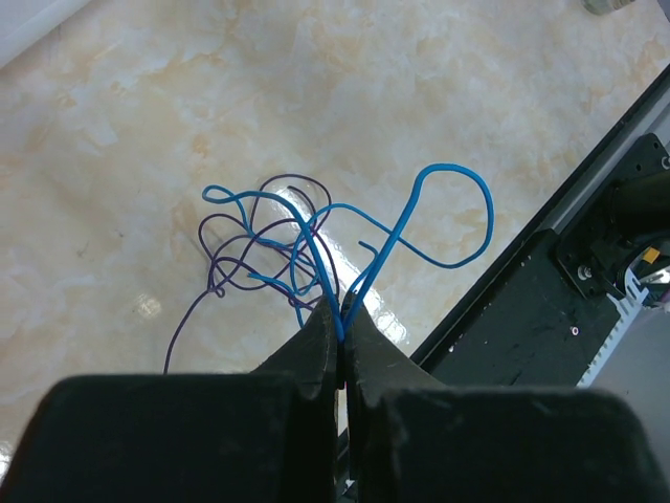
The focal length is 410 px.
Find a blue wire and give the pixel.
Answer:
(458, 170)

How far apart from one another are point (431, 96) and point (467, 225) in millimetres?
109

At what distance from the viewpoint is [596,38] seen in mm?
415

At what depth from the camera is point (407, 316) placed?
1.006 ft

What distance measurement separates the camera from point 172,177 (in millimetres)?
254

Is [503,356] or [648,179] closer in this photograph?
[503,356]

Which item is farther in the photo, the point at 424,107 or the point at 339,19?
the point at 424,107

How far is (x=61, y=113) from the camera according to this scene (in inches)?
9.26

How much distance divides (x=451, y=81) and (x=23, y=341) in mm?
349

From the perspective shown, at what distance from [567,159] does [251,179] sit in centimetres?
29.9

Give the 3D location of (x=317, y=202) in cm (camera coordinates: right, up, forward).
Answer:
(-1.6, 3.5, 28.8)

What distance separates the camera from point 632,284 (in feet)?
1.310

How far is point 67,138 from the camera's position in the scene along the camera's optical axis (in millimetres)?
235

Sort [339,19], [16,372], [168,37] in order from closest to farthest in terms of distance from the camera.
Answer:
[16,372] < [168,37] < [339,19]

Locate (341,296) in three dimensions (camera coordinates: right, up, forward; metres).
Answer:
(0.001, -0.031, 0.290)

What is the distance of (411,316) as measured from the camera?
1.011 feet

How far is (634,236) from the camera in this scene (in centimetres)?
36.5

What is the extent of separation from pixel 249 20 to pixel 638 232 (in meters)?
0.367
